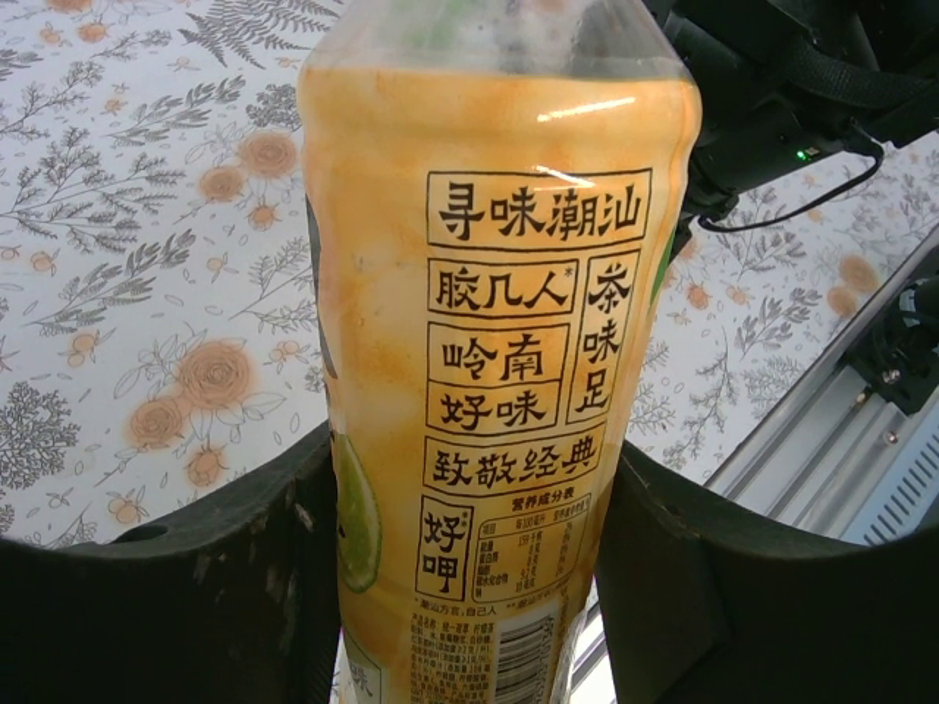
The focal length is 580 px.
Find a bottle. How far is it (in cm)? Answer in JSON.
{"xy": [496, 150], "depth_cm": 7.2}
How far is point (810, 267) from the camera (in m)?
0.50
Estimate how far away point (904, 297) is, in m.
0.49
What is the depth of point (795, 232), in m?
0.51
